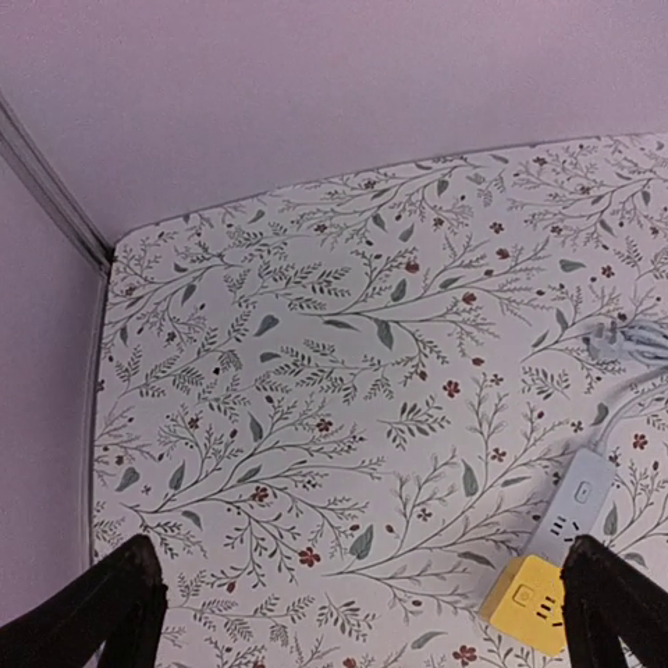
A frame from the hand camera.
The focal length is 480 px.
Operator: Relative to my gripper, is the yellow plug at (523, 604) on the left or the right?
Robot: right
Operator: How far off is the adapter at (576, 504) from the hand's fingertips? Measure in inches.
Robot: 13.2 in
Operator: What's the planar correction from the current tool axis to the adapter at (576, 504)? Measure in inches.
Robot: right: 7.2 in, down: 7.8 in
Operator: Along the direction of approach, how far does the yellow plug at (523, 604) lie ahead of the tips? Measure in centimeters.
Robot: 10.7 cm
